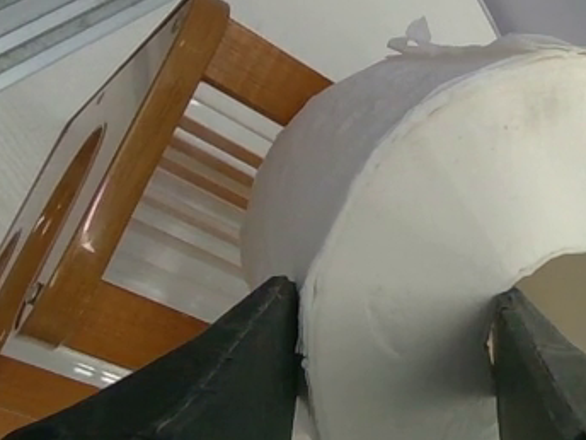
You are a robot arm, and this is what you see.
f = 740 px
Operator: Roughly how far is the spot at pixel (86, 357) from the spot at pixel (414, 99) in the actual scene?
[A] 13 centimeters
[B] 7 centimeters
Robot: [A] 13 centimeters
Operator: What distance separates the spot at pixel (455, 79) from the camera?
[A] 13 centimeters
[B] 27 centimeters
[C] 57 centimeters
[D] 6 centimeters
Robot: [A] 13 centimeters
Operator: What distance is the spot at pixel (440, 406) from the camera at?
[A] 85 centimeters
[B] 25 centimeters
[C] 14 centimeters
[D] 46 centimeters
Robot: [C] 14 centimeters
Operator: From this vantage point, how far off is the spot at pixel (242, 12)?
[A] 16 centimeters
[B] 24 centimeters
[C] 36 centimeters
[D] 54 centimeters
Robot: [D] 54 centimeters
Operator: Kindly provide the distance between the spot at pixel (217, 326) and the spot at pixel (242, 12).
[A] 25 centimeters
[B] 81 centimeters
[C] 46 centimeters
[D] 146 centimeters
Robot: [C] 46 centimeters
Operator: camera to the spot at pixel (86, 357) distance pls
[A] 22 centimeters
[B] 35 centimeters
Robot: [A] 22 centimeters
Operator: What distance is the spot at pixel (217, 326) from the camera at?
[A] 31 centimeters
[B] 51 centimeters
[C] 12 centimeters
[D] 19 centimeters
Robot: [C] 12 centimeters
